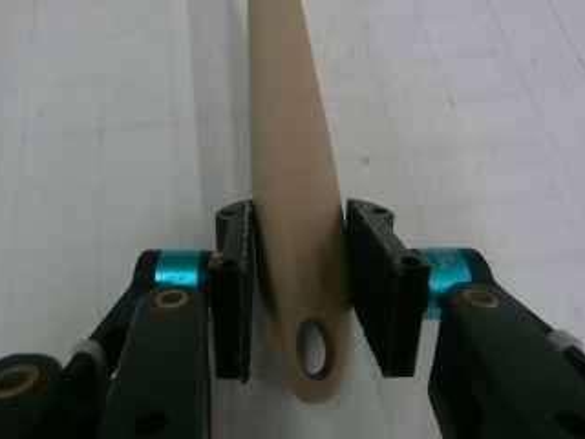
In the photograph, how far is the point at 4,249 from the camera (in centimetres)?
10.5

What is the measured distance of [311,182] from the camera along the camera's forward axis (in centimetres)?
9.0

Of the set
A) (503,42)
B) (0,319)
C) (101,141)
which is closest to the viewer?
(0,319)

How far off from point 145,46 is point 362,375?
0.417ft

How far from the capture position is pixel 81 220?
0.11 meters

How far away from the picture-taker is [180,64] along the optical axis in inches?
5.29

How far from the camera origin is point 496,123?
0.466 feet

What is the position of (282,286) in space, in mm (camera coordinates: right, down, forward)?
(-2, 14, 84)

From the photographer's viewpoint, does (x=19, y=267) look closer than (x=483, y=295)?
No

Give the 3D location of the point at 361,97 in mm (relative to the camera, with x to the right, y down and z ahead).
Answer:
(23, -42, 139)

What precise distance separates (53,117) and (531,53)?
17.2cm

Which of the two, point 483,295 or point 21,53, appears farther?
point 21,53

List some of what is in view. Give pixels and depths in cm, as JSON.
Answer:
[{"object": "handle", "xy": [297, 138], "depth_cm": 9.3}]

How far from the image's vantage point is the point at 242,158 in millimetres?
124

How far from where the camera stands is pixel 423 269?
0.224 ft

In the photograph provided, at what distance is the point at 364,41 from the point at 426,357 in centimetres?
11.1

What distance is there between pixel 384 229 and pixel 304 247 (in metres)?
0.02

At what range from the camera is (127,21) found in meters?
0.14
